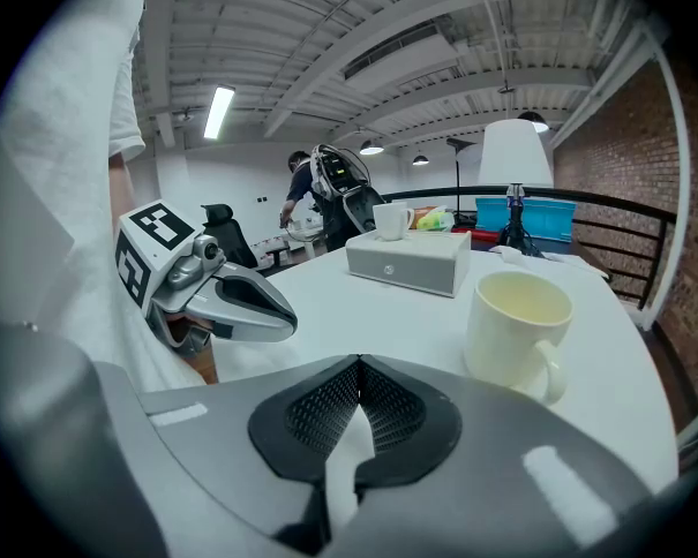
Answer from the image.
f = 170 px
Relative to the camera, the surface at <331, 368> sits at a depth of 93 mm.
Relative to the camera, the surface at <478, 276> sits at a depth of 302 mm.
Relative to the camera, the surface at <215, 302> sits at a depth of 139 mm.
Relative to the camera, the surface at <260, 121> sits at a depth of 2568 mm.
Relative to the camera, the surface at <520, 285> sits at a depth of 124 mm.
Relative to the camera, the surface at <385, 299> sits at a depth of 298 mm.
